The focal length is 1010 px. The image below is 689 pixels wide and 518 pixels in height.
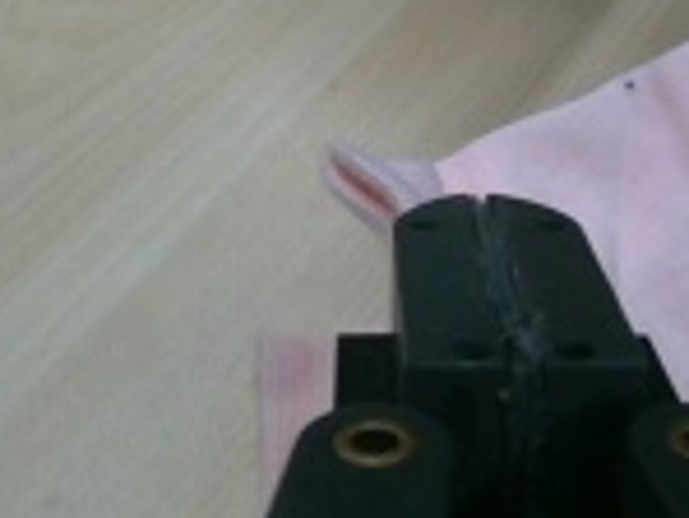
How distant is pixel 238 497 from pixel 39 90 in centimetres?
10.7

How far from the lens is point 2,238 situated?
0.716ft

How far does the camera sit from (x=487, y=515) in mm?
80

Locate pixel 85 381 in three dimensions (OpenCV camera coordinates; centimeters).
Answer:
(-5.1, 2.4, 20.5)

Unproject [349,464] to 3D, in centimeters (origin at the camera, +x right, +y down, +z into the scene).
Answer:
(0.0, 1.4, 7.1)

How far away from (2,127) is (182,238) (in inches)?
2.00

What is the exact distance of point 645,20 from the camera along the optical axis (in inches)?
10.19

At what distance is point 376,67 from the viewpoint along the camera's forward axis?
9.69 inches

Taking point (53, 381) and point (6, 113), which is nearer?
point (53, 381)

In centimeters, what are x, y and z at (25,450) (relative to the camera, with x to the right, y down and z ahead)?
(-6.1, 3.7, 19.8)

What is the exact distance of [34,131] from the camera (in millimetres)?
231

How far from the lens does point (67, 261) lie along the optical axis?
8.53 inches

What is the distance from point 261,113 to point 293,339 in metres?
0.06

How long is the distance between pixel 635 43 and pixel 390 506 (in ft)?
0.70

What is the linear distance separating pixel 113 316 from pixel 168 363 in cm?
1.6

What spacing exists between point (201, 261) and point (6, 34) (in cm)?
7.8

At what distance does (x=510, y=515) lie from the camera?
80 mm

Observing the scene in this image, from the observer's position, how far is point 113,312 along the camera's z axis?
0.696 feet

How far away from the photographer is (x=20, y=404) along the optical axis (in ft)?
0.66
